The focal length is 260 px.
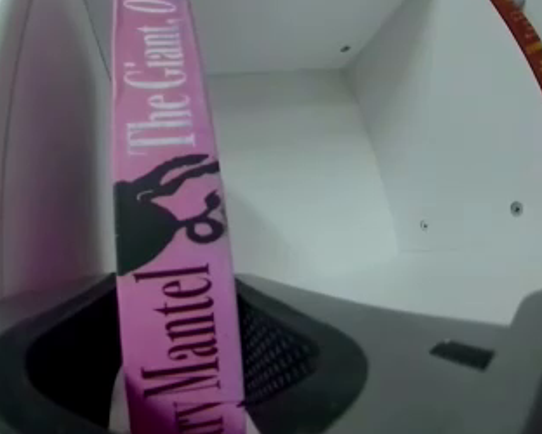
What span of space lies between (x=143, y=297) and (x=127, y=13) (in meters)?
0.104

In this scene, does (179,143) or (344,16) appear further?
(344,16)

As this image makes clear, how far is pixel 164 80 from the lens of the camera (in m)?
0.078

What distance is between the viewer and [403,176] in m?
0.389

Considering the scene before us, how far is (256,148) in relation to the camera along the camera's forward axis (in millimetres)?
352

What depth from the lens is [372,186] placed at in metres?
0.419

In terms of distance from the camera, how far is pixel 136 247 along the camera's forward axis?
0.229 ft

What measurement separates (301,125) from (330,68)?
0.422 feet

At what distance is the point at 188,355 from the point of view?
7.4 centimetres

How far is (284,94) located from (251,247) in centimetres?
22.4

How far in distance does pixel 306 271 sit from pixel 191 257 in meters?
0.304

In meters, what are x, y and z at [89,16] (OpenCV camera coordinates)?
(-0.157, -0.188, 0.156)

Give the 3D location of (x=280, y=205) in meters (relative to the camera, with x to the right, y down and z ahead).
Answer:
(0.013, -0.014, 0.359)

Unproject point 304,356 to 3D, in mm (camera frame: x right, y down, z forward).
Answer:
(9, 32, 63)

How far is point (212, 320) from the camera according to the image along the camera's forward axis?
0.256 feet

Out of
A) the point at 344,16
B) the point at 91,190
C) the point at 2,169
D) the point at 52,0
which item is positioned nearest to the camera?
the point at 2,169

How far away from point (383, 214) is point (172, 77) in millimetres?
400

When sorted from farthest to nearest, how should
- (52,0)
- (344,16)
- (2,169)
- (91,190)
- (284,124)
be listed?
(284,124)
(344,16)
(91,190)
(52,0)
(2,169)

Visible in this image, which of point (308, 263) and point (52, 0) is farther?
point (308, 263)

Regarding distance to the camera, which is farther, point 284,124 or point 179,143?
point 284,124

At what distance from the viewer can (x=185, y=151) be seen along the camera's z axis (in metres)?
0.079

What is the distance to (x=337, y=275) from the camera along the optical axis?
0.386 m

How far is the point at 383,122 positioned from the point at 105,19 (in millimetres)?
397
